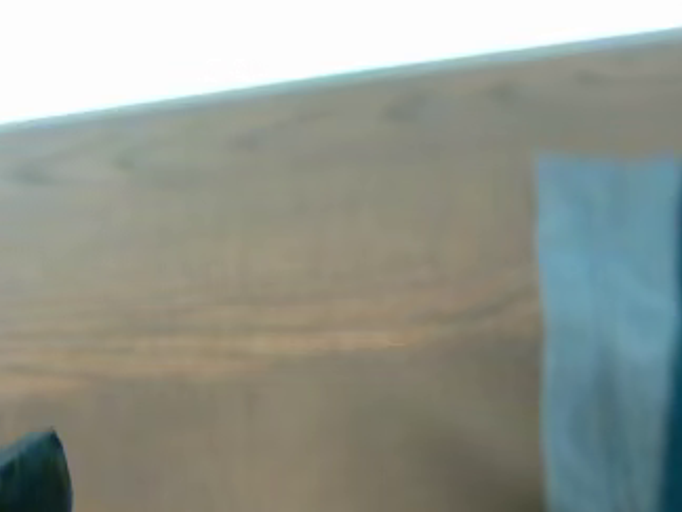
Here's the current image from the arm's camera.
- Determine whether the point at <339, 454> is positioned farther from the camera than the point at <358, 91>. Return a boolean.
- False
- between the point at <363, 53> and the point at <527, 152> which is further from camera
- The point at <363, 53>.
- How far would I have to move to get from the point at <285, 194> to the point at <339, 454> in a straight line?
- 22.9 centimetres.
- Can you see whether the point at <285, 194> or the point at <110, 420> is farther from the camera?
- The point at <285, 194>.
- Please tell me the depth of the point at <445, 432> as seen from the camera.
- 34.9 centimetres.
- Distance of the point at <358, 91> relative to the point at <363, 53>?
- 4.2 centimetres.
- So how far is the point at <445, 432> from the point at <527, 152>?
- 24.6 centimetres.
